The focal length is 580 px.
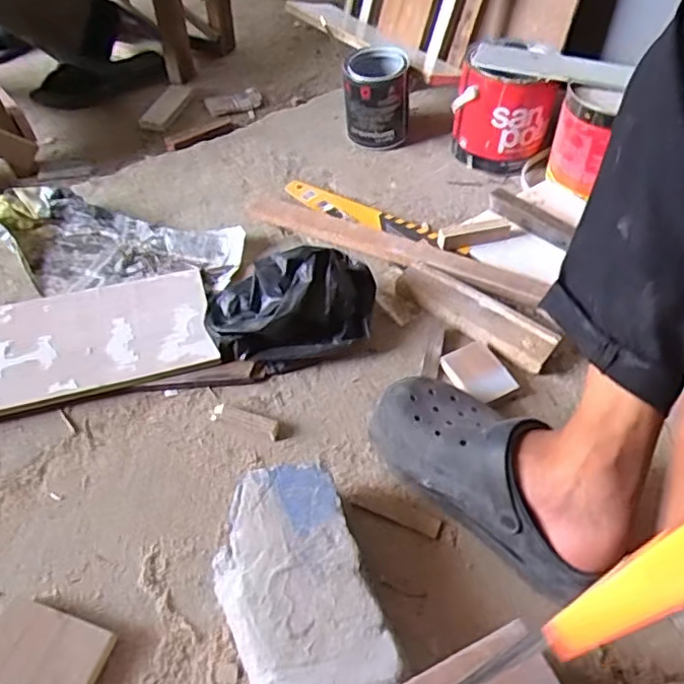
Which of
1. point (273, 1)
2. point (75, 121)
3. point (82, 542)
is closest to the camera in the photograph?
point (82, 542)

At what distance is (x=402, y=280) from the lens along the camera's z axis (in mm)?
776

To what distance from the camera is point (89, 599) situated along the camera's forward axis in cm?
52.5

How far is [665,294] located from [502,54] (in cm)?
61.4

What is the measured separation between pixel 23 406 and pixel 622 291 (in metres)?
0.601

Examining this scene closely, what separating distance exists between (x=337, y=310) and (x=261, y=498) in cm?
24.8

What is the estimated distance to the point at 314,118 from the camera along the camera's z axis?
110.1cm

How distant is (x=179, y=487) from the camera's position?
59.8 cm

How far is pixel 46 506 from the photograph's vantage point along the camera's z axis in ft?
1.906

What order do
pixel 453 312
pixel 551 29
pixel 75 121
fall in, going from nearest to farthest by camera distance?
pixel 453 312
pixel 551 29
pixel 75 121

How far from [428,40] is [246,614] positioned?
3.452ft

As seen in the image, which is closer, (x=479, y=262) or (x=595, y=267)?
(x=595, y=267)

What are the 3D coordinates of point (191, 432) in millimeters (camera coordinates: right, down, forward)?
(-165, 100, 640)

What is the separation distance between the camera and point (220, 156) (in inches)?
38.16

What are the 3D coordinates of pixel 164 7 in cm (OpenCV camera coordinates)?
(-34.2, -64.5, 112.4)

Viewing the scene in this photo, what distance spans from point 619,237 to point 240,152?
2.195 ft

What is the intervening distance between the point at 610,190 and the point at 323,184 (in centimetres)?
50.9

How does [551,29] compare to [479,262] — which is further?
[551,29]

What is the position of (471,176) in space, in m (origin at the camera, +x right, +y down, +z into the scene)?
(0.215, -0.275, 0.966)

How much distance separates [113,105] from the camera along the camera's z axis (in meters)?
1.162

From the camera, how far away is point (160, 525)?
0.572 meters

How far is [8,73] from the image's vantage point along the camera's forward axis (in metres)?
1.141

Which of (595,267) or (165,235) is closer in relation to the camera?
(595,267)
